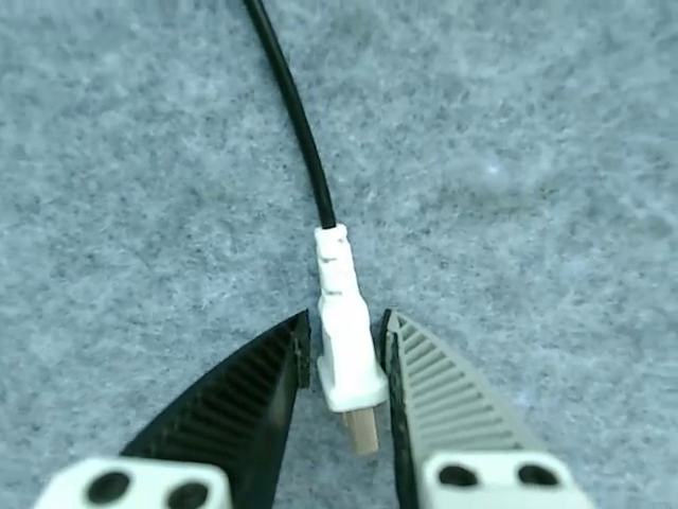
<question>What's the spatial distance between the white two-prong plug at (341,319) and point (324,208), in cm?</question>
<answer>approx. 2.6 cm</answer>
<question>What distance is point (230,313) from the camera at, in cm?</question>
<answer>approx. 12.1 cm</answer>
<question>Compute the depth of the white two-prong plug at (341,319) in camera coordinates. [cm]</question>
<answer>approx. 11.1 cm</answer>
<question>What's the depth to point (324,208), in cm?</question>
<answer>approx. 10.7 cm</answer>
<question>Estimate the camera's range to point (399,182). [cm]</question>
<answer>approx. 10.6 cm</answer>
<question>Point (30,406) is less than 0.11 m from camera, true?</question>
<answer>no</answer>
